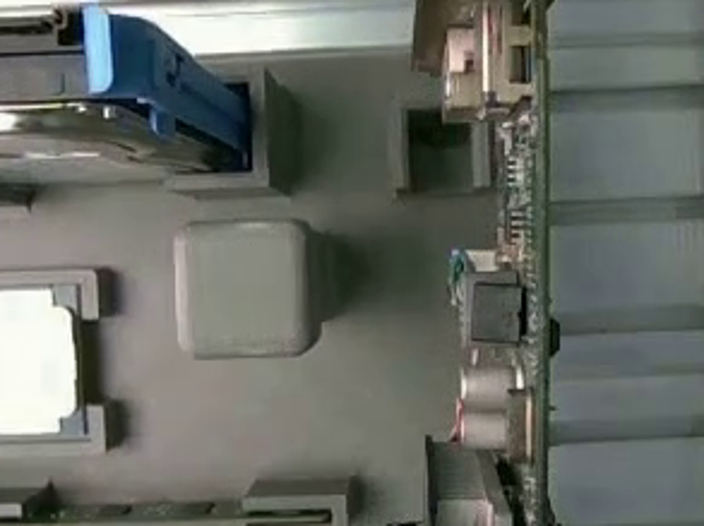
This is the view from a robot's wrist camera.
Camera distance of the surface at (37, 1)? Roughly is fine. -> 354 millimetres
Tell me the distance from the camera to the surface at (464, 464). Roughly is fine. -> 148 millimetres
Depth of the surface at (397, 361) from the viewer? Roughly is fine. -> 338 millimetres
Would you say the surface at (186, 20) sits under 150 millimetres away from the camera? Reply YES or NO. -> NO
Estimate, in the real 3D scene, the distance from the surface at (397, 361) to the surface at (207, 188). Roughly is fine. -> 92 millimetres
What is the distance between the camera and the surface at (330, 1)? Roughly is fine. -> 343 millimetres
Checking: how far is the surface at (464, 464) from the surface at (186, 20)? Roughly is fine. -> 246 millimetres
